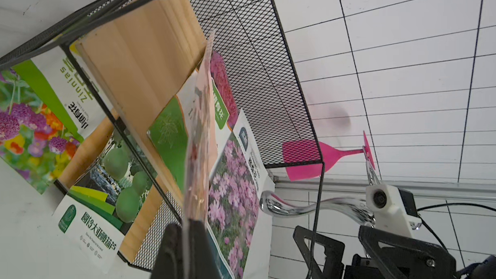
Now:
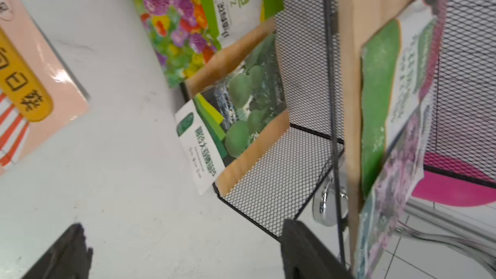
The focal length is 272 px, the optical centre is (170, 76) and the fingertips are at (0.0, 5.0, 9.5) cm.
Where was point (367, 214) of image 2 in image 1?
[205, 235]
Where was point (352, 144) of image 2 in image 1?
[174, 193]
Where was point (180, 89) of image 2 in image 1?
[56, 188]
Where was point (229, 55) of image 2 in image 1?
[96, 139]
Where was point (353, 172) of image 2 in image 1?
[182, 212]
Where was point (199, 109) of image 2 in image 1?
[79, 197]
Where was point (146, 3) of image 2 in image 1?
out of view
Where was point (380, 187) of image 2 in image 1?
[210, 209]
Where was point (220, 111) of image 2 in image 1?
[102, 190]
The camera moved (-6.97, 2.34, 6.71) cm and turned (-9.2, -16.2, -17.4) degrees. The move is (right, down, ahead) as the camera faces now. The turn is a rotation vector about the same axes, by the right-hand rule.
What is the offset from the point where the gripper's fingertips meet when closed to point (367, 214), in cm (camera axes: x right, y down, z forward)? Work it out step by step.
Match in image 1: (205, 235)
Lens distortion: small
Without the rotation = (205, 235) rotated by (9.2, 16.2, 17.4) degrees = (238, 202)
Parallax in x = 238 - 367 = -129 px
Pixels from centre = 238 - 170 = 68 px
Depth = (focal length * move right - pixels from centre * move ahead) / parallax = (272 * (-6.97) - 68 * 6.71) / (-129) = (-1895.84 - 456.28) / (-129) = -2352.12 / (-129) = 18.2 cm
Right of the camera ~ 13.2 cm
Down from the camera ~ 8.7 cm
From the fingertips = (right, down, depth) - fingertips = (13.2, 8.7, 18.2) - (0.0, 5.0, 9.5) = (13.2, 3.7, 8.7) cm
Between the fingers? no
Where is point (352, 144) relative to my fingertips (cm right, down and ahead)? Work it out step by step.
Match in image 1: (174, 193)
Lens distortion: small
Without the rotation = (174, 193) rotated by (9.2, 16.2, 17.4) degrees = (221, 154)
Parallax in x = 221 - 352 = -131 px
Pixels from centre = 221 - 170 = 51 px
Depth = (focal length * move right - pixels from centre * move ahead) / parallax = (272 * (-6.97) - 51 * 6.71) / (-131) = (-1895.84 - 342.21) / (-131) = -2238.05 / (-131) = 17.1 cm
Right of the camera ~ 11.5 cm
Down from the camera ~ 4.0 cm
From the fingertips = (right, down, depth) - fingertips = (11.5, 4.0, 17.1) - (0.0, 5.0, 9.5) = (11.5, -1.0, 7.6) cm
Between the fingers? no
